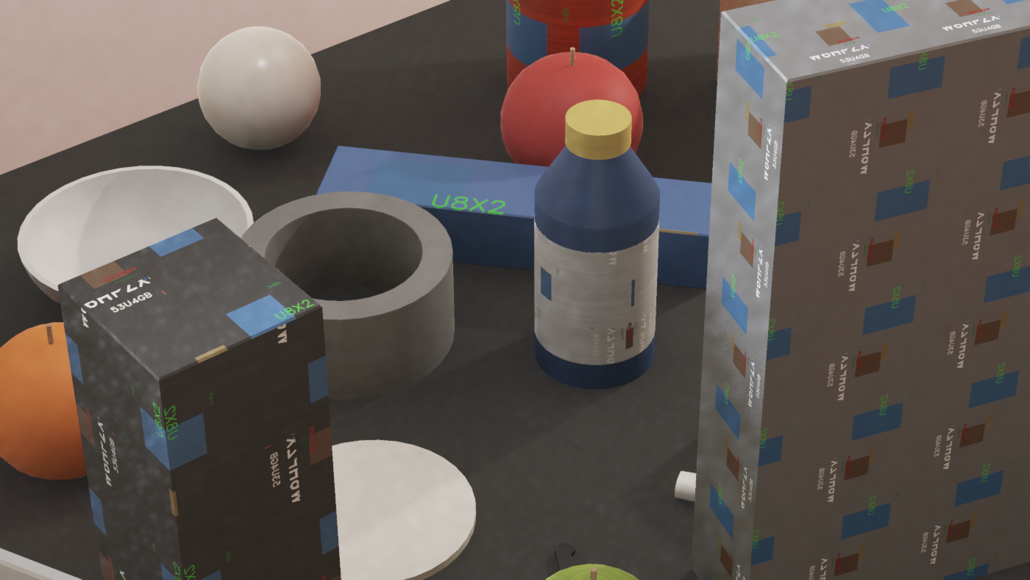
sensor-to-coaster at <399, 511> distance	104 centimetres.
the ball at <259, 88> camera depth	124 centimetres.
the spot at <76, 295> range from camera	85 centimetres.
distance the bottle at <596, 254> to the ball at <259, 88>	26 centimetres.
